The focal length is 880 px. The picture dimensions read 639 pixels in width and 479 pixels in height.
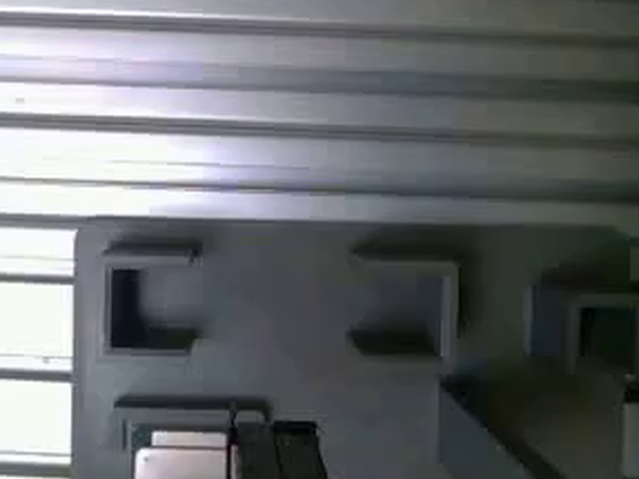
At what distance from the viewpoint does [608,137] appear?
1.189 ft

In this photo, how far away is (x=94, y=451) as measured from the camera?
1.129 feet

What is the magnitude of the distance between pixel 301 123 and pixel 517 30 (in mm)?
92

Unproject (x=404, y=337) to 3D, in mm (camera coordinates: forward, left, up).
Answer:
(352, -32, -38)

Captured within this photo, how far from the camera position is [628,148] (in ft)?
1.193

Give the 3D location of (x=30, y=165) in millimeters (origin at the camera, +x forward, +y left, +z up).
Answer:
(339, 115, 29)

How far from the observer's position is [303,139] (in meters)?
0.349

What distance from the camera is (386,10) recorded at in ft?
1.142

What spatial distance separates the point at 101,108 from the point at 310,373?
0.133 metres

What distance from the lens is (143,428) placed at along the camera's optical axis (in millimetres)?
334

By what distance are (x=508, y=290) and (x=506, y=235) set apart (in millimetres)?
22

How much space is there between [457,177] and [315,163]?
57mm

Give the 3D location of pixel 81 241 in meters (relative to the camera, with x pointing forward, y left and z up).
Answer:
(0.340, 0.094, -0.001)

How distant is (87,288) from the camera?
0.340 metres

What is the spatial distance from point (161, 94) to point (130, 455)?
141 mm

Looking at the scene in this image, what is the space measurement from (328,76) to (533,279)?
0.371 ft

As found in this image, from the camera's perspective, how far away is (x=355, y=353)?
13.91 inches

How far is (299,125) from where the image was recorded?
35.0 centimetres
